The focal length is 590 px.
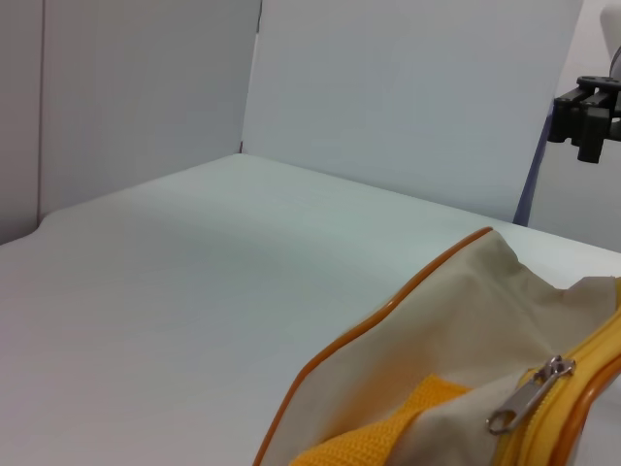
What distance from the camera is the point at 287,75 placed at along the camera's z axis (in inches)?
33.89

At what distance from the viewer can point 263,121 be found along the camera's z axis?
0.893m

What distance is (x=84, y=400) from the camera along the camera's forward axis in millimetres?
330

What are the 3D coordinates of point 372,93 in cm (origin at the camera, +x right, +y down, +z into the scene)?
(9.5, -19.9, 82.9)

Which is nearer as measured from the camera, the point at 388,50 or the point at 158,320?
the point at 158,320

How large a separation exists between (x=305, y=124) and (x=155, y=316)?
0.513 meters

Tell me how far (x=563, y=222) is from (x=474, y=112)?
0.960ft

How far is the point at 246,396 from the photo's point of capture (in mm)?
357

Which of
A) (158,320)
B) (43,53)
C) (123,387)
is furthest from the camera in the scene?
(43,53)

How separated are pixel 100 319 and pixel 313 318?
6.16 inches

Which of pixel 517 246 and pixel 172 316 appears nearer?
pixel 172 316

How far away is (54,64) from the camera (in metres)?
0.506

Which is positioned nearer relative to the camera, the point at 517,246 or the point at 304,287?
the point at 304,287

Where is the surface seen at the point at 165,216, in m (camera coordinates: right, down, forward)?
(-0.142, -0.019, 0.605)

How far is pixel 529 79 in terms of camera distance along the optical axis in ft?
2.493

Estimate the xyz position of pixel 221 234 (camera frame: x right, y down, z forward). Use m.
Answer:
(-0.082, -0.001, 0.590)

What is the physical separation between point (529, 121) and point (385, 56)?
0.682 feet

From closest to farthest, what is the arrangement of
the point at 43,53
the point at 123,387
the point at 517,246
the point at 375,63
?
1. the point at 123,387
2. the point at 43,53
3. the point at 517,246
4. the point at 375,63

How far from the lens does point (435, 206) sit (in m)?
0.821

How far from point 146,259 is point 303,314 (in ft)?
0.481

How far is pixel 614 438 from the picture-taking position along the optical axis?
15.15 inches

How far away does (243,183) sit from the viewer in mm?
767

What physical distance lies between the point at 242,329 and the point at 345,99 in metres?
0.503
